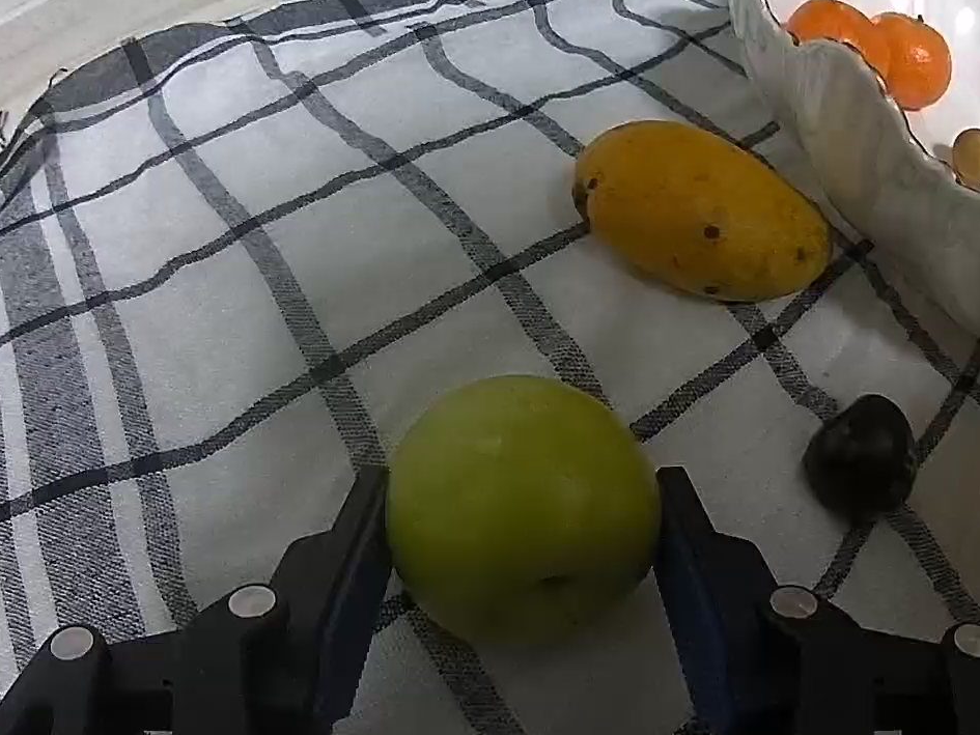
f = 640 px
In camera coordinates, the green apple has a depth of 9.2 centimetres.
To fit around the green apple, the fingers should spread 4.5 centimetres.
Measured from the camera, the mango is 15.3 centimetres away.
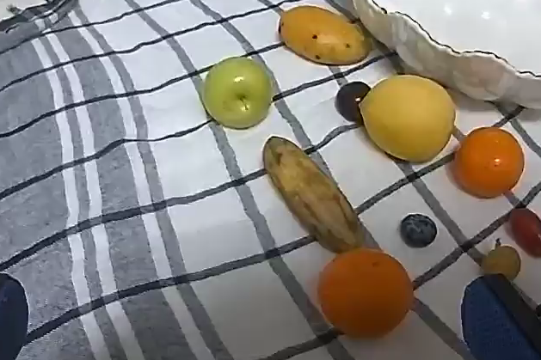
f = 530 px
In camera coordinates, the banana at pixel (310,192) has a depth of 29.9 centimetres.
Measured from the camera, the lemon at pixel (410,114) is 31.7 centimetres away.
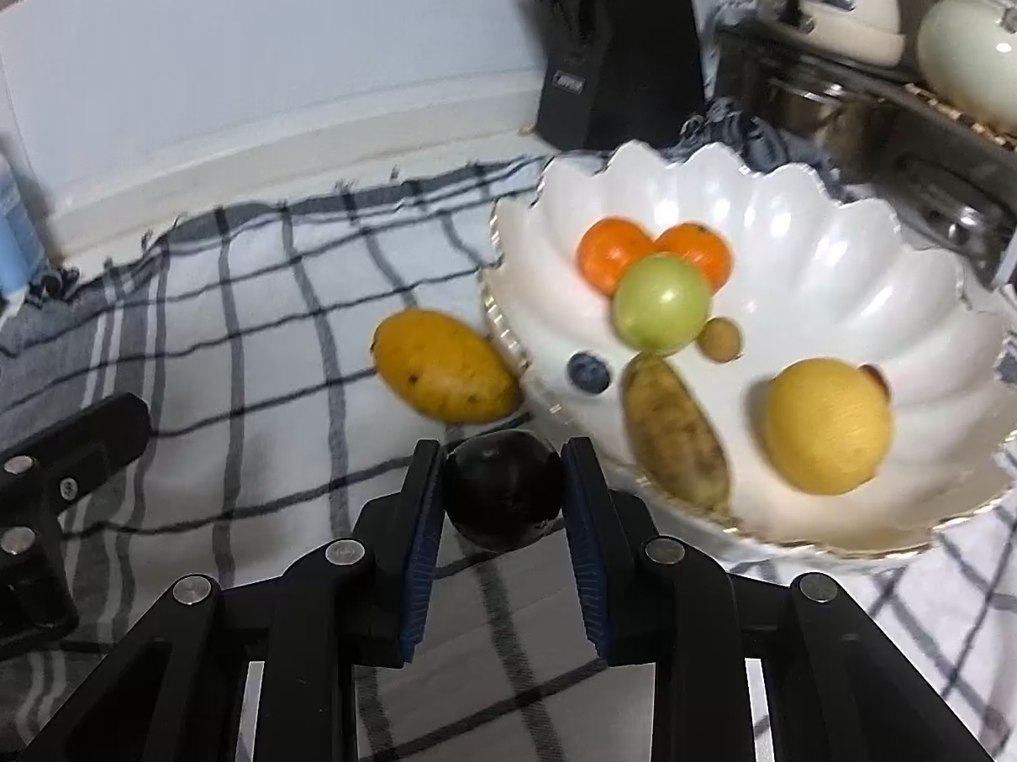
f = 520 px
In camera coordinates, the green apple has a depth of 23.4 centimetres.
Measured from the camera, the yellow lemon at pixel (828,428) is 16.8 centimetres away.
